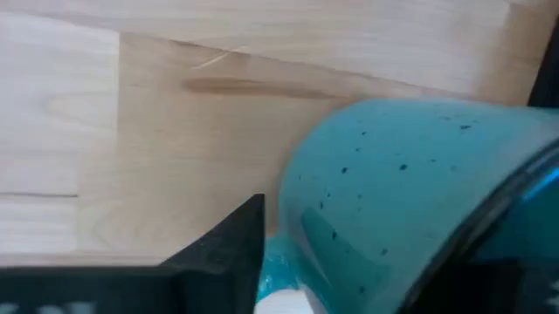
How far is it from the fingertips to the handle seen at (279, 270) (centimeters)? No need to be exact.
Close to 3 cm.

